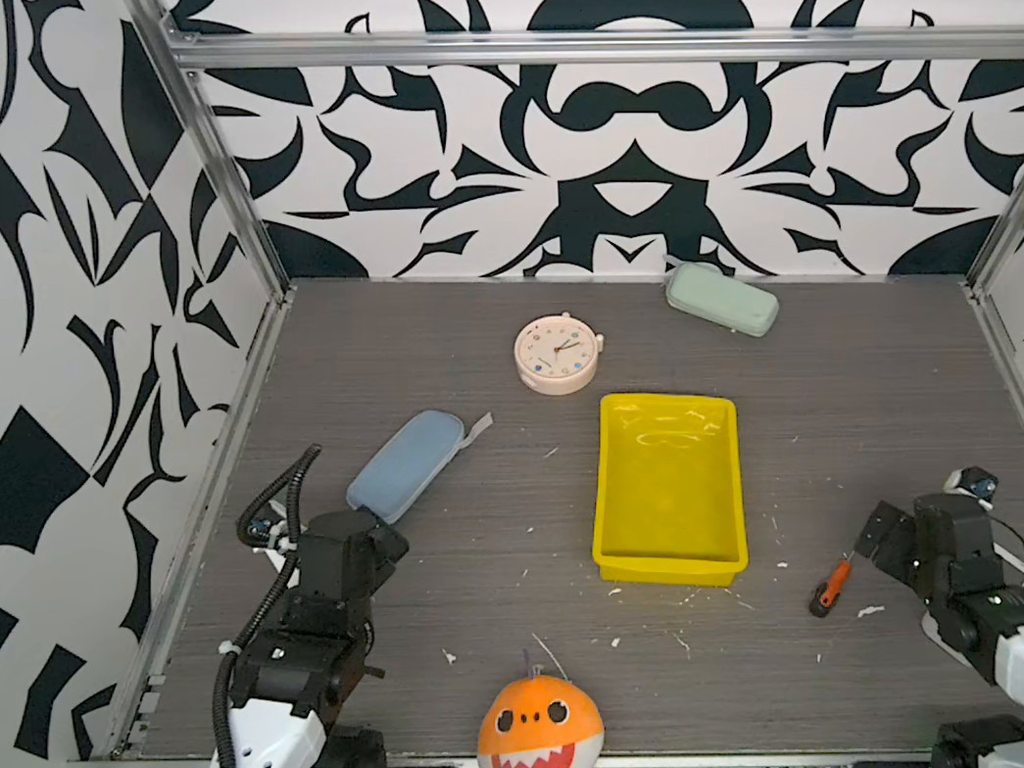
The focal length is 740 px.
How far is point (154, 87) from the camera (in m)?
0.975
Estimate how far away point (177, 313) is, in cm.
100.4
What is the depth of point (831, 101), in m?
1.040
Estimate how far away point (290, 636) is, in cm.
58.6
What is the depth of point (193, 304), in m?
1.043
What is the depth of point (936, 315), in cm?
121.8
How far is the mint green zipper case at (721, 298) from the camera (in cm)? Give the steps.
Physical size: about 19.6 cm
Opposite edges: (666, 274), (776, 321)
Size in pixels = sqrt((776 - 666)^2 + (321 - 274)^2) = 120 px
Distance = focal length * physical size / size in pixels = 740 * 19.6 / 120 = 120.9 cm
